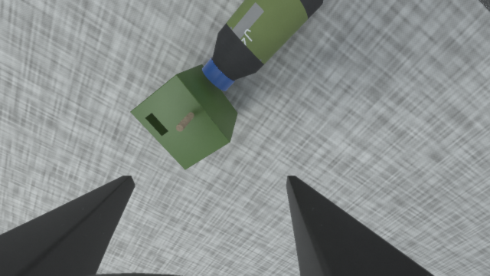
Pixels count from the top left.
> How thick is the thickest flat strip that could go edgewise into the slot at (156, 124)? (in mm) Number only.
8
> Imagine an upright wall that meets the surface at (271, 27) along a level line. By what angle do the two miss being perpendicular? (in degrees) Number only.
16
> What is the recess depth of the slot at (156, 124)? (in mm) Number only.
8
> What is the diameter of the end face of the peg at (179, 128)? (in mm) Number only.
5
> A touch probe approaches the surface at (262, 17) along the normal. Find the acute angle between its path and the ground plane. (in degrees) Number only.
82
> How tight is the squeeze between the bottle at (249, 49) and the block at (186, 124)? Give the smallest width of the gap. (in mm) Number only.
4
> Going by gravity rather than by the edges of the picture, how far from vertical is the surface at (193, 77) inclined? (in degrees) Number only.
0
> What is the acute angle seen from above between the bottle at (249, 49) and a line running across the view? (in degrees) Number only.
46
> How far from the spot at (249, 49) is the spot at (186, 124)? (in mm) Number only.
78
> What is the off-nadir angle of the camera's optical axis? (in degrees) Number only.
25
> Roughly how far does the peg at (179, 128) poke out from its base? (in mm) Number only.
26
